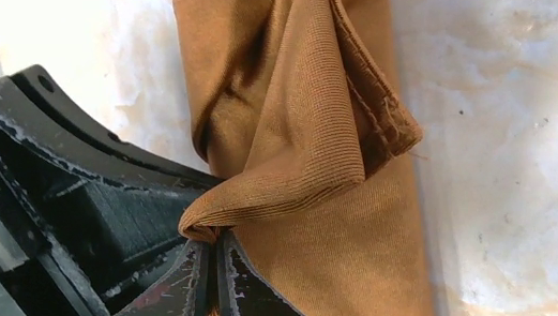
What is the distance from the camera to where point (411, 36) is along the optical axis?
0.480 ft

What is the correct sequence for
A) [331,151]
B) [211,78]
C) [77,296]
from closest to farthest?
[331,151] < [77,296] < [211,78]

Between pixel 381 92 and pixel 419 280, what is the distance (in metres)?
0.065

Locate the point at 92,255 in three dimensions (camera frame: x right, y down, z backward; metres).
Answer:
(-0.062, 0.033, -0.148)

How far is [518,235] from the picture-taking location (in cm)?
14.2

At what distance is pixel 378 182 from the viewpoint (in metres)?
0.150

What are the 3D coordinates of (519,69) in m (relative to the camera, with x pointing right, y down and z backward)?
(0.064, -0.024, -0.132)

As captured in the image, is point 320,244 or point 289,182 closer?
point 289,182

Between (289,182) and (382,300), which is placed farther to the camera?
(382,300)

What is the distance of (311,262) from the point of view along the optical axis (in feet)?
0.511

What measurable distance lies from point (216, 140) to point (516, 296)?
112mm

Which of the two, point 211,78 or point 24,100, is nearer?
point 24,100

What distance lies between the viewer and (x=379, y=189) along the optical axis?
0.493 feet

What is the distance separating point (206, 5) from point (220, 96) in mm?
33

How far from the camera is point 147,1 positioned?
0.210 meters

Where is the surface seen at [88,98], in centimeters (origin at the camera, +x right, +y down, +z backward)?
(-11.1, -3.5, -26.0)

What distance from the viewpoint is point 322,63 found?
0.403 ft

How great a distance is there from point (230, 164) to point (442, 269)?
8.2 cm

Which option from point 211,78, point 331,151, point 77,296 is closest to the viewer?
point 331,151

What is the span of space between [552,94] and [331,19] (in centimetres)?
6.1

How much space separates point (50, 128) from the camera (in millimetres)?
141

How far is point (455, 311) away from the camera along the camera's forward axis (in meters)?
0.160

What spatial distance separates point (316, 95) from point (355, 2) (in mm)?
37
